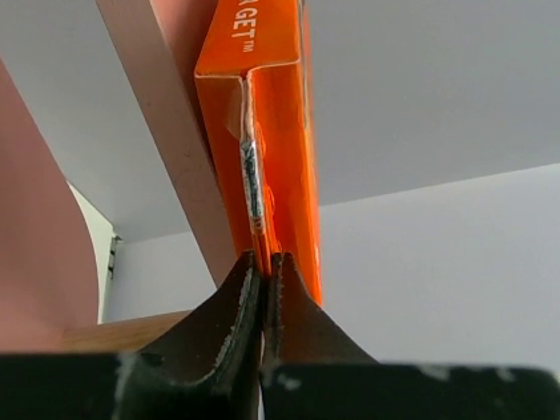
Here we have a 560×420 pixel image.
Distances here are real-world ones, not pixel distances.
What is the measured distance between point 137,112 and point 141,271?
1.015 ft

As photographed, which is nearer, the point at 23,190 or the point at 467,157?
the point at 23,190

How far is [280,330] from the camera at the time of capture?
0.289 ft

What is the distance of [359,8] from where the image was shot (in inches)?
20.95

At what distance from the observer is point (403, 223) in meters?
0.781

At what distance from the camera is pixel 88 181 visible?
2.472 ft

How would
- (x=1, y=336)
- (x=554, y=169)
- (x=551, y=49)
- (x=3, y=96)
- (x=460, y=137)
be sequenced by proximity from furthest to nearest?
(x=554, y=169)
(x=460, y=137)
(x=551, y=49)
(x=3, y=96)
(x=1, y=336)

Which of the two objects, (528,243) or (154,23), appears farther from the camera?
(528,243)

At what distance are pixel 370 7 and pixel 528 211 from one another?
398mm

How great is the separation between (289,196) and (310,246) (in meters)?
0.020

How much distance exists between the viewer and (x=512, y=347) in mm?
655

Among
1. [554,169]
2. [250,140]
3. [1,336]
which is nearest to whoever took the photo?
[250,140]

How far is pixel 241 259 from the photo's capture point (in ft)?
0.438

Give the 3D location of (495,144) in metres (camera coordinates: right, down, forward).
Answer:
(0.302, -0.092, 0.724)

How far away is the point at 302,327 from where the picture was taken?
0.293 feet

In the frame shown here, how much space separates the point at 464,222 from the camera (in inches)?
29.81

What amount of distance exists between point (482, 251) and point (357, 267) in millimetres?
177

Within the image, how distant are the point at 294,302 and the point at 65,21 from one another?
1.741 feet

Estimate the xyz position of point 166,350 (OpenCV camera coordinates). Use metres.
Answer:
(-0.017, 0.021, 0.079)

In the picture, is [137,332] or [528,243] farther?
[528,243]

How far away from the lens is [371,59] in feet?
1.933

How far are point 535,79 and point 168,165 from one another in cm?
59.3

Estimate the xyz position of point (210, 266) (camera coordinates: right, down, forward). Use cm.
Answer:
(-2.6, 2.1, 19.5)
